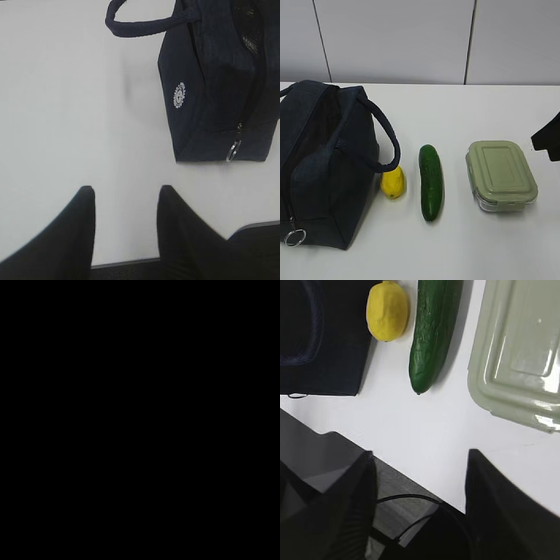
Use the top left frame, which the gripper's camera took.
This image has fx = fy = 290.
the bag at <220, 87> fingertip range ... 8.2 inches
